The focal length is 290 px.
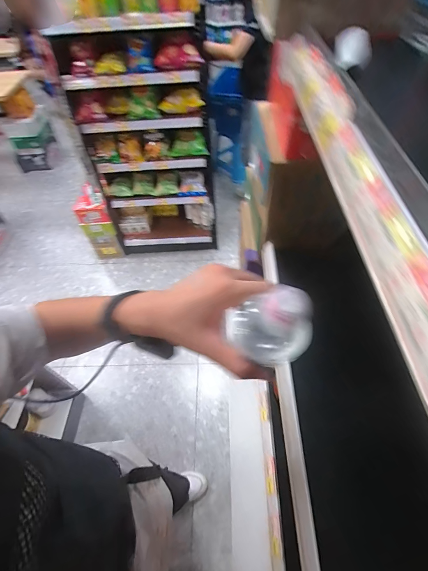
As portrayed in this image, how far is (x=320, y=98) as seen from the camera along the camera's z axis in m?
0.249

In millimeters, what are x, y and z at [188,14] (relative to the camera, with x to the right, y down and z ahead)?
(-91, -960, 1026)

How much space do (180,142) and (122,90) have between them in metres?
0.360

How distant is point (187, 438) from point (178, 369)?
348 millimetres

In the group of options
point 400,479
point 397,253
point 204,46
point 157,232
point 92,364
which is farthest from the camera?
point 157,232

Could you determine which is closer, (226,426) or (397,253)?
(397,253)

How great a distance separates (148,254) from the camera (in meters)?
2.159

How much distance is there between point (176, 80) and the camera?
53.64 inches

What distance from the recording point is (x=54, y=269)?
7.477ft

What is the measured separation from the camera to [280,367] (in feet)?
1.428

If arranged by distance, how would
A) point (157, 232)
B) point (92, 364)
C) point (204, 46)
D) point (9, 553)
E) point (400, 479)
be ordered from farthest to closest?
point (157, 232) → point (92, 364) → point (204, 46) → point (400, 479) → point (9, 553)

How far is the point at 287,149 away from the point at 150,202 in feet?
5.048

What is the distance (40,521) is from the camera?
0.820 ft

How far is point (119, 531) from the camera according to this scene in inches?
13.70

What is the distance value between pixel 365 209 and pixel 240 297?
13.7 cm

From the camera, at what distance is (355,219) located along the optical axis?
0.179 metres

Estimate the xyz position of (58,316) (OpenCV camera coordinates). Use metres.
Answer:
(-0.216, 0.042, 0.401)

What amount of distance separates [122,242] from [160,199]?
0.454 metres

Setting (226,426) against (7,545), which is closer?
(7,545)

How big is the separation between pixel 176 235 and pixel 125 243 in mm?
373

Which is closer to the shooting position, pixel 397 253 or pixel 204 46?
pixel 397 253

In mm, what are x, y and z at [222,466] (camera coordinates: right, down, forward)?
(41, 836, 1338)

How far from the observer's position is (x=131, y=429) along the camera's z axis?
144.0cm
